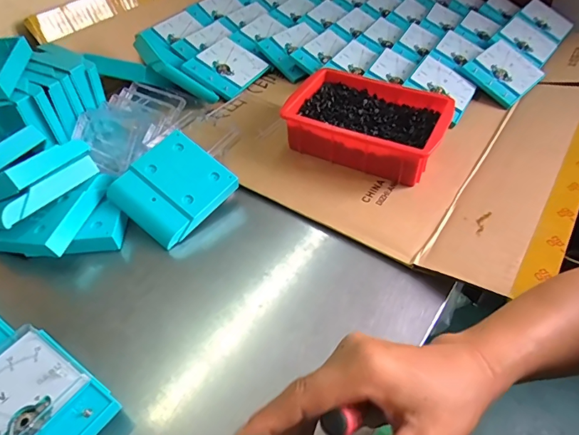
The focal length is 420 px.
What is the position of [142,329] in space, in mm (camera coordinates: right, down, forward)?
(-140, 107, 408)

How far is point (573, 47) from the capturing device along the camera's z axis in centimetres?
74.5

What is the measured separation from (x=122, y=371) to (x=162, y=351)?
0.118 feet

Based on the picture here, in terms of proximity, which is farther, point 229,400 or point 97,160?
point 97,160

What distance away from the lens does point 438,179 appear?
535 millimetres

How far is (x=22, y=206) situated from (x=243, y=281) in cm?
23.9

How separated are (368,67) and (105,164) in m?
0.426

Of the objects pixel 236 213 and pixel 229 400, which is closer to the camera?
pixel 229 400

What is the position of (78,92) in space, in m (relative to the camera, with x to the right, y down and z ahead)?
(-0.277, -0.164, 0.566)

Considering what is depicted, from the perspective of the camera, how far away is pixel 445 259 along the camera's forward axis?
43.6cm

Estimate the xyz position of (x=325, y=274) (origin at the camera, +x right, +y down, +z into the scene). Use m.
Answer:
(0.039, 0.062, 0.449)

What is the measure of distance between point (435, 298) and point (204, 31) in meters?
0.596

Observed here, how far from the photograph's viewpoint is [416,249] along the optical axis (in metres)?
0.451

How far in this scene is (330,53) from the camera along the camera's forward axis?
2.340 feet

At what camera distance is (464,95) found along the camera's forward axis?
2.039 ft

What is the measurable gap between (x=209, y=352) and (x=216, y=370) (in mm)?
19

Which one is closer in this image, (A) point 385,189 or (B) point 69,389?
(B) point 69,389

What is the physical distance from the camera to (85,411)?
33.5 cm

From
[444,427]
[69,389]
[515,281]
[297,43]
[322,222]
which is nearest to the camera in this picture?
[444,427]

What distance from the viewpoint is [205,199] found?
487 millimetres

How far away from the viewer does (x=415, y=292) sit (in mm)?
431

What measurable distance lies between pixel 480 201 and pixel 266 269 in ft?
0.852

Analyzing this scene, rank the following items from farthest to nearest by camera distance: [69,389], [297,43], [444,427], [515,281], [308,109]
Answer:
1. [297,43]
2. [308,109]
3. [515,281]
4. [69,389]
5. [444,427]
